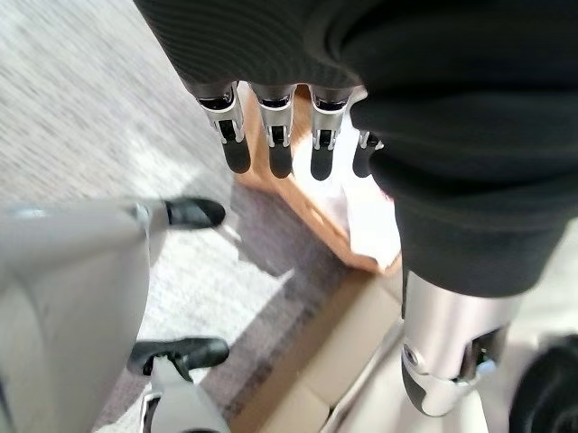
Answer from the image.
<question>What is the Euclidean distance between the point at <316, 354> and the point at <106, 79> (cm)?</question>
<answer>Looks like 61.7 centimeters.</answer>
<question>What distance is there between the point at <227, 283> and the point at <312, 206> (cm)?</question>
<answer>Best guess: 29.9 centimeters.</answer>
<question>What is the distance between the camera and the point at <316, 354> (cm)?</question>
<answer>Roughly 48.9 centimeters.</answer>
